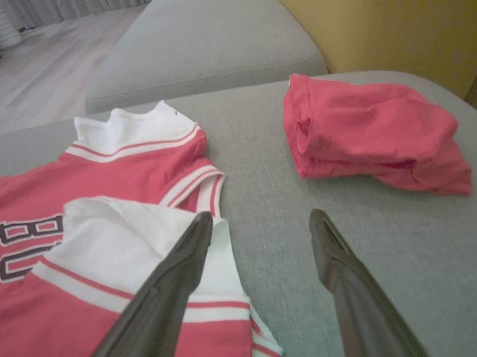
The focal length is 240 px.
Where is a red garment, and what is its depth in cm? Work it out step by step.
Position in the image: (368, 129)
Edge pixels: (283, 123), (455, 143)
Size in the image = √((455 − 283)² + (143 − 123)²) = 173 px
Actual size ≈ 14.8 cm
Distance from the camera = focal length × actual size / size in the image = 240 × 14.8 / 173 = 20.5 cm
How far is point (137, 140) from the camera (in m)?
0.269
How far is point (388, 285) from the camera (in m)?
0.163
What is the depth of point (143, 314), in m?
0.060
